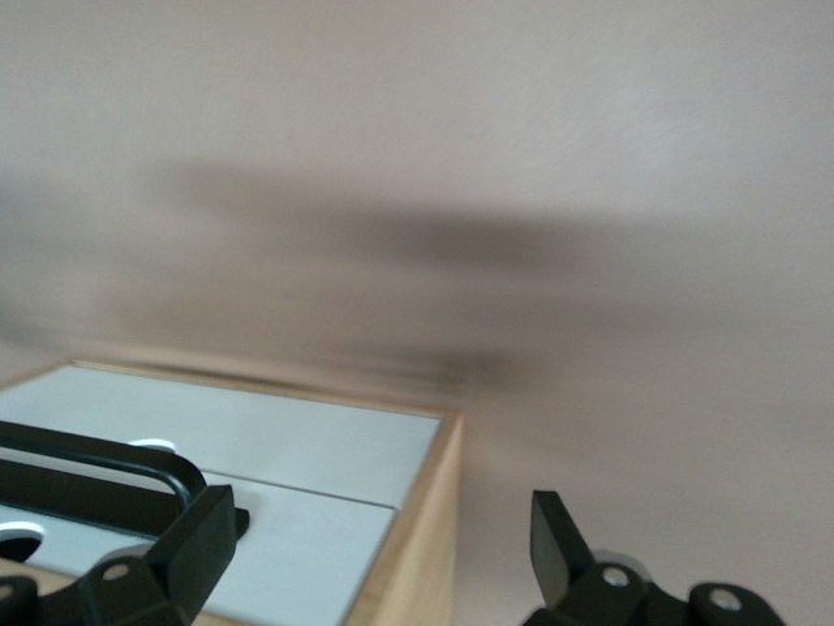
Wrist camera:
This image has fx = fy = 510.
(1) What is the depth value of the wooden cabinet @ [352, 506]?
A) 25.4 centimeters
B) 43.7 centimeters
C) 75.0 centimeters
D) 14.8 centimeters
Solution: A
